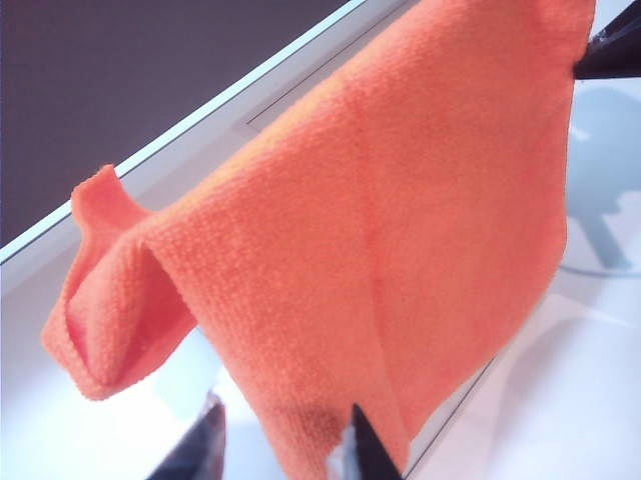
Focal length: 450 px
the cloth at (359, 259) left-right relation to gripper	right
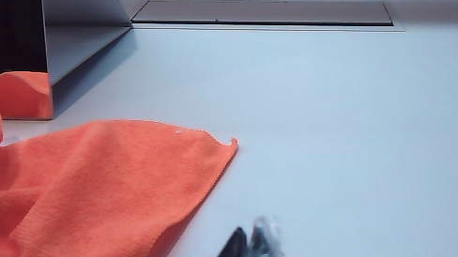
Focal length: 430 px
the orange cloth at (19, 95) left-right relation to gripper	left
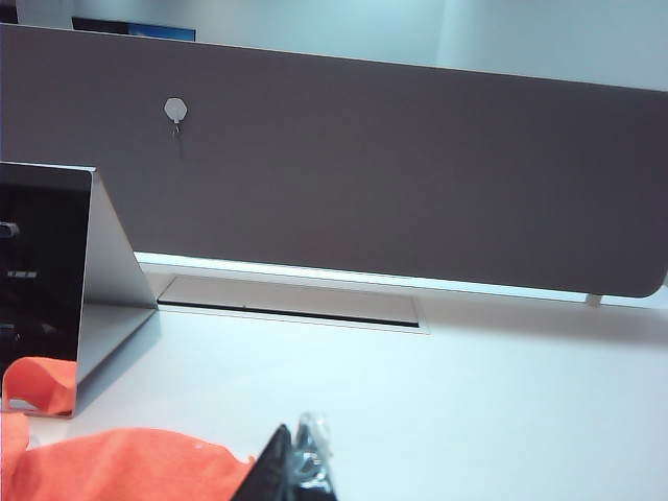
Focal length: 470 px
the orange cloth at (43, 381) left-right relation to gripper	left
